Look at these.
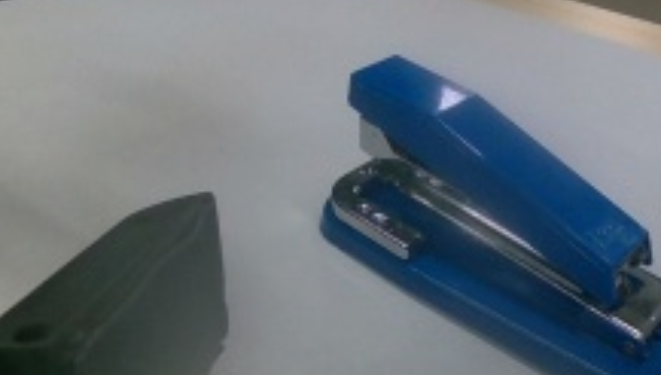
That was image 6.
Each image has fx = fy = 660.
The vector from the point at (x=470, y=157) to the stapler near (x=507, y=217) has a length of 2.1 cm.
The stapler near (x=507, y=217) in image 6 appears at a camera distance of 19.3 cm.
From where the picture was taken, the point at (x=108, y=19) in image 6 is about 44.1 cm away.
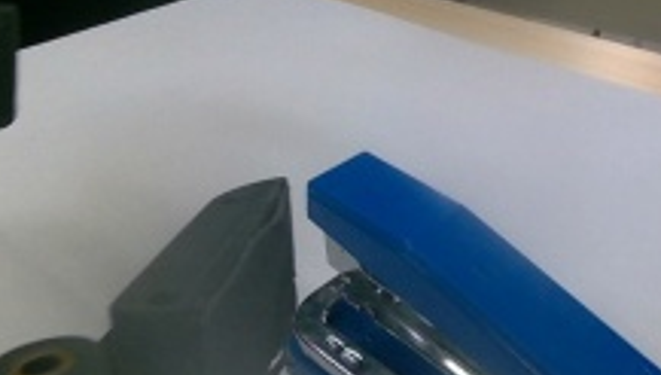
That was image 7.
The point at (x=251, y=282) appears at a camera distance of 8.5 cm.
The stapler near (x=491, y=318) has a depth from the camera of 14.9 cm.
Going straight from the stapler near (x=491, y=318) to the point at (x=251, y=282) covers 8.1 cm.
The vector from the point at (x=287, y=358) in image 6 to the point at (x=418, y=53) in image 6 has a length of 22.0 cm.
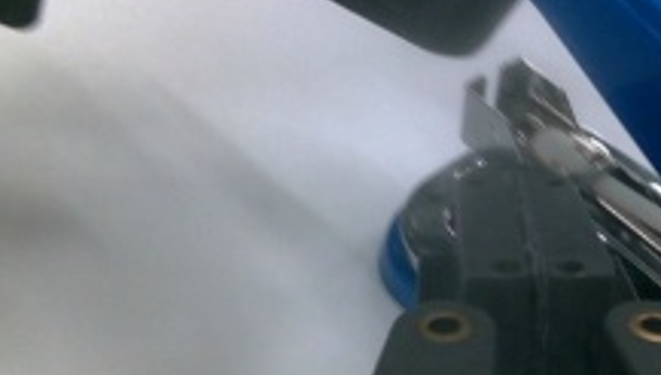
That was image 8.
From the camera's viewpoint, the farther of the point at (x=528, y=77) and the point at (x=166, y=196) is the point at (x=166, y=196).
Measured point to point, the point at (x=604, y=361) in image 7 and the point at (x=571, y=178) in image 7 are 14.2 cm apart.
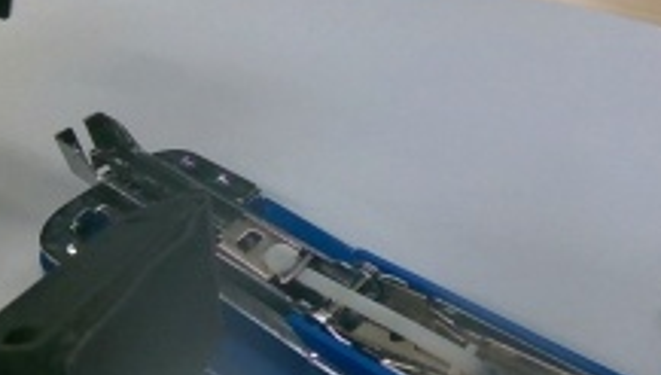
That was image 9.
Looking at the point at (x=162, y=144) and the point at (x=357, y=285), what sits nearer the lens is the point at (x=357, y=285).
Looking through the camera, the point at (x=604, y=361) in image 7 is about 14.1 cm away.
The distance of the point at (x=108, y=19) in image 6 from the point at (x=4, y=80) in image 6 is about 8.6 cm.
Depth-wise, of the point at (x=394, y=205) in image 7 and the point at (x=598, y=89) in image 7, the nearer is the point at (x=394, y=205) in image 7.
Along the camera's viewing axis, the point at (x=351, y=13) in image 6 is 43.0 cm out.
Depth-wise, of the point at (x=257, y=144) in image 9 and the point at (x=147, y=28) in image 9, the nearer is the point at (x=257, y=144) in image 9.
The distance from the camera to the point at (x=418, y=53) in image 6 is 37.3 cm.
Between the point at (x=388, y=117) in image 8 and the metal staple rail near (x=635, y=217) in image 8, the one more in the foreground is the metal staple rail near (x=635, y=217) in image 8.
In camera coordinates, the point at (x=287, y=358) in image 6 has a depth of 20.4 cm.
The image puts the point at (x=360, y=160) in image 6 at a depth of 28.8 cm.
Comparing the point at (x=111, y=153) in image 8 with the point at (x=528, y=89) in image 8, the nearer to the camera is the point at (x=528, y=89) in image 8.
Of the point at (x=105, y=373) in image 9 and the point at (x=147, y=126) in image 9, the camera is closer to the point at (x=105, y=373) in image 9.
